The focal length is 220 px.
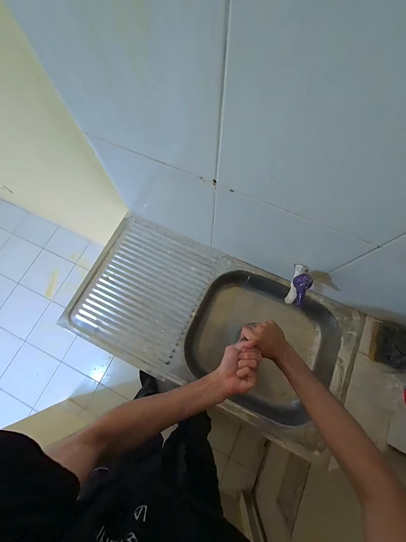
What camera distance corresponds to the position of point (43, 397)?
136.9cm

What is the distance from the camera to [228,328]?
0.748 metres

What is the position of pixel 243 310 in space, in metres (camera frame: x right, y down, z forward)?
(0.140, 0.138, 0.757)

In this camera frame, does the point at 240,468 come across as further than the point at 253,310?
Yes

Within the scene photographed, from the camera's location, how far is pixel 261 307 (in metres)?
0.754

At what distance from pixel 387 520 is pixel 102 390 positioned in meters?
1.479

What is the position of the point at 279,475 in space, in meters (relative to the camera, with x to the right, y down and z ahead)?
(0.363, 0.967, 1.024)

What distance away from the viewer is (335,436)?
1.228 ft

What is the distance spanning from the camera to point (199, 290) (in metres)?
0.658

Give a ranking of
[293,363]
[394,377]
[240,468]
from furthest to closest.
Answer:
1. [240,468]
2. [394,377]
3. [293,363]

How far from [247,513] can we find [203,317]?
1062mm

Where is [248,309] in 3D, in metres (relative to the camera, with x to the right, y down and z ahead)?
(0.159, 0.135, 0.757)

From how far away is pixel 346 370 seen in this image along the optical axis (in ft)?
1.905

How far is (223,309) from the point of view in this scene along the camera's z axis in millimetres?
745

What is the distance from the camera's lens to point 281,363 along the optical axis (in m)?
0.489

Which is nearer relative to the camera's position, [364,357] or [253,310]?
[364,357]

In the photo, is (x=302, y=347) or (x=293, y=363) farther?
(x=302, y=347)

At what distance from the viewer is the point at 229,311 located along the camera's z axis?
75.0 cm

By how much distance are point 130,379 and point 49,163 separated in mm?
1494

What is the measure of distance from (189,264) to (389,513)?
59.9cm

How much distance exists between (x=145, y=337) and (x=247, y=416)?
1.116 ft

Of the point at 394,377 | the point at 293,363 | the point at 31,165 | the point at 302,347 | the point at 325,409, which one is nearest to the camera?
the point at 325,409

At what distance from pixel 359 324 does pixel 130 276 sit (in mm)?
688
